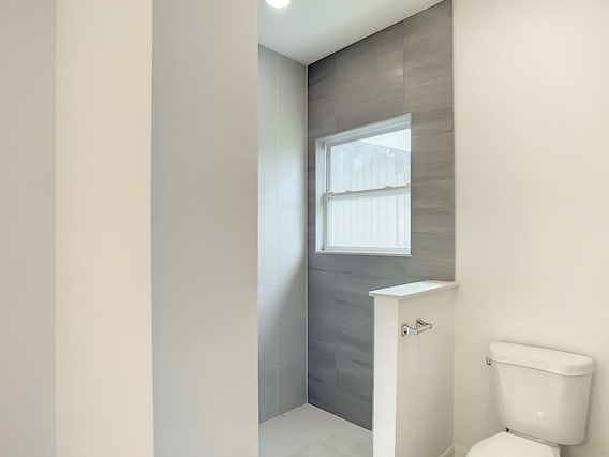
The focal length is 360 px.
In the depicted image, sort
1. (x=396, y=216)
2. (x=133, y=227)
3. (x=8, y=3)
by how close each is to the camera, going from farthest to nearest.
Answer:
1. (x=396, y=216)
2. (x=8, y=3)
3. (x=133, y=227)

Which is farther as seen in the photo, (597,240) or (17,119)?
(597,240)

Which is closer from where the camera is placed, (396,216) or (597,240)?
(597,240)

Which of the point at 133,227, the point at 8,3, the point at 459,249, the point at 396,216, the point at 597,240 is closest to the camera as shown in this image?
the point at 133,227

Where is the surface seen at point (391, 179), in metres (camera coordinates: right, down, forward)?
(0.59, -0.33, 2.43)

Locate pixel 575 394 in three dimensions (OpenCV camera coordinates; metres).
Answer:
(1.17, 0.71, 1.52)

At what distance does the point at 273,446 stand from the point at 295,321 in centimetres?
84

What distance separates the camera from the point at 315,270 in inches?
110

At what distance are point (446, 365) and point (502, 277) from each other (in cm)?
57

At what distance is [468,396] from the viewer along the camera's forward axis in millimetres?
1970

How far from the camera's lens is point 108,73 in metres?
0.61

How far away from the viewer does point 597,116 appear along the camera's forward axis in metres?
1.56

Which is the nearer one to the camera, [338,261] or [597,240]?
[597,240]

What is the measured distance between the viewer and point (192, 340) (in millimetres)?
542

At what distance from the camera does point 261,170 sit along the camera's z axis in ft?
8.41

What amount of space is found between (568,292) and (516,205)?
18.3 inches

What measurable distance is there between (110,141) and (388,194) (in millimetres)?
2055

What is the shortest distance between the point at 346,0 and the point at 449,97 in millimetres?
793

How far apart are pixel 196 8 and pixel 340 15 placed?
1939mm

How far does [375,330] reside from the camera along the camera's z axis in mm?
1662

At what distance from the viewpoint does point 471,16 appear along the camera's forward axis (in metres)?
1.96

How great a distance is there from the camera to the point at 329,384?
268cm

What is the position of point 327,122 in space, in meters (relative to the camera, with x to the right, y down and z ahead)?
(0.17, -0.79, 2.71)
